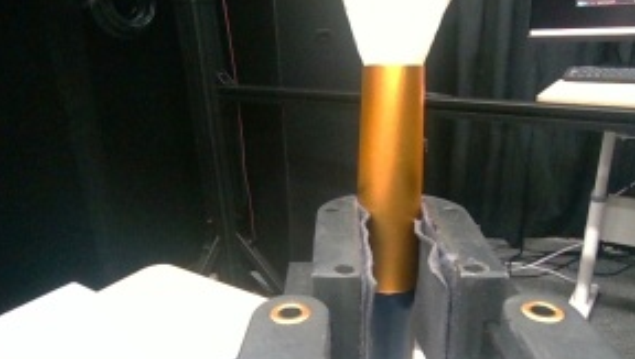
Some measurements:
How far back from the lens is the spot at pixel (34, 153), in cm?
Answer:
110.1cm.
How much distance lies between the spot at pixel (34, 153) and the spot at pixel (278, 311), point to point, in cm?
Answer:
120.4cm.
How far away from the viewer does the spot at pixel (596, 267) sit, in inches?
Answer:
69.6in.
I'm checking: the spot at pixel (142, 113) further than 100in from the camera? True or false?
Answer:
False.
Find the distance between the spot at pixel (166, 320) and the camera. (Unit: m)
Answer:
0.459m.
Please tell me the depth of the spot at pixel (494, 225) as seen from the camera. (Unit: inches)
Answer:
79.4in.
